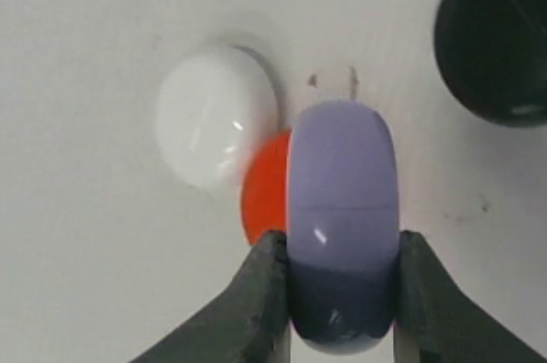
The purple earbud sits 123 mm from the camera.
Judging from the image, the purple earbud is about 45 mm long.
The purple earbud measures 18 mm across.
